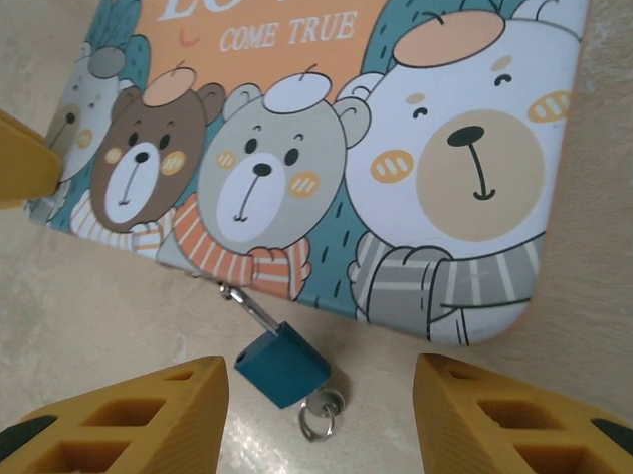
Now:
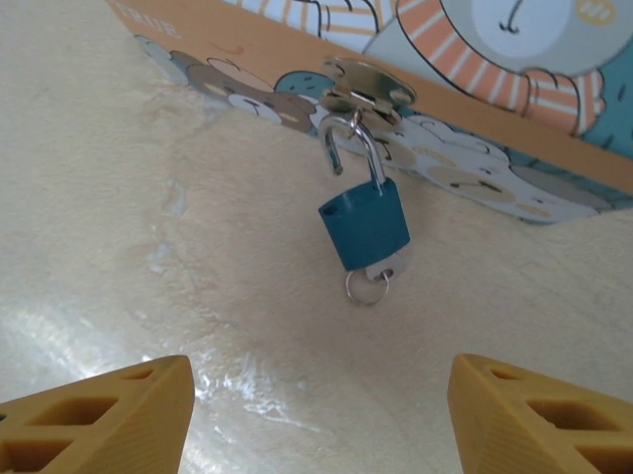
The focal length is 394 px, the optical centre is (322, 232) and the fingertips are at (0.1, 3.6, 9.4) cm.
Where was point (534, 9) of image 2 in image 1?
[258, 197]
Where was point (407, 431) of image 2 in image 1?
out of view
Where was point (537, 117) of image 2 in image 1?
[261, 290]
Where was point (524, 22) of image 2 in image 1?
[251, 210]
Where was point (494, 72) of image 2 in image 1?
[229, 258]
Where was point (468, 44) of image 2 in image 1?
[213, 239]
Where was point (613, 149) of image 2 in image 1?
[322, 307]
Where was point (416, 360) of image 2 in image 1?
out of view
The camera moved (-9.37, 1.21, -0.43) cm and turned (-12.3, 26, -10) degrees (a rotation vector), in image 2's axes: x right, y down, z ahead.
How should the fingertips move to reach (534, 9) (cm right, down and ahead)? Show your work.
Same point in image 1: (258, 197)
Lens distortion: small
With the camera's turn undone = (258, 197) rotated by (12.3, -26, 10) degrees = (53, 58)
Disparity in x = 53 - 534 = -481 px
Pixels from centre = 53 - 322 = -269 px
Depth = (focal length * move right - pixels from centre * move ahead) / disparity = (394 * (-9.37) - (-269) * (-0.43)) / (-481) = (-3691.78 - 115.67) / (-481) = -3807.45 / (-481) = 7.9 cm
Right of the camera = (x - centre x) * depth / focal length = (534 - 322) * 7.9 / 394 = 4.3 cm
Down from the camera = (y - centre y) * depth / focal length = (9 - 232) * 7.9 / 394 = -4.5 cm
From the fingertips = (right, down, depth) - fingertips = (4.3, -4.5, 7.9) - (0.1, 3.6, 9.4) = (4.2, -8.1, -1.5) cm
Between the fingers? no
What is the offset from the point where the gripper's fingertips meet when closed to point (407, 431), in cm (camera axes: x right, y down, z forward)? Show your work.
Same point in image 1: out of view, so can't triangulate
Estimated depth ~ 14.0 cm
Right of the camera = (x - centre x) * depth / focal length = (407 - 322) * 14.0 / 394 = 3.0 cm
Down from the camera = (y - centre y) * depth / focal length = (431 - 232) * 14.0 / 394 = 7.1 cm
From the fingertips = (right, down, depth) - fingertips = (3.0, 7.1, 14.0) - (0.1, 3.6, 9.4) = (2.9, 3.5, 4.6) cm
Between the fingers? no
